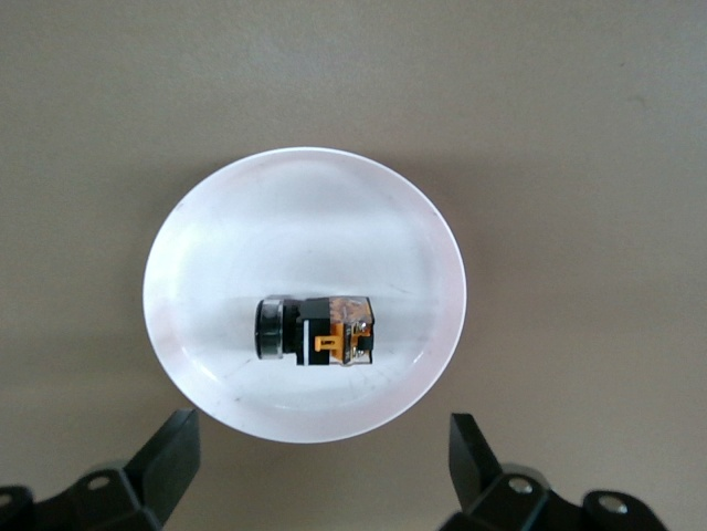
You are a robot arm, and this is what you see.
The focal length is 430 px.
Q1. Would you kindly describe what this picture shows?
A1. A round, whitish-pink plate sits on a plain beige-grey surface, holding a small black, clear and orange component that looks like a push-button switch, with black gripper fingers visible at the bottom edge.

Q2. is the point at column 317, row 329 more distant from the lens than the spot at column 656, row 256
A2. no

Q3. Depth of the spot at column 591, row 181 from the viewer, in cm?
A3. 25.9 cm

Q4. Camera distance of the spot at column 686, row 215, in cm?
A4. 27.3 cm

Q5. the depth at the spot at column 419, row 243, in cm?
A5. 25.6 cm

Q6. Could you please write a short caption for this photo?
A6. A small electrical part rests on a round plate between two gripper fingers.

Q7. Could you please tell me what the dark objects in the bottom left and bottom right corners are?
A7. They are the black fingers of a gripper.

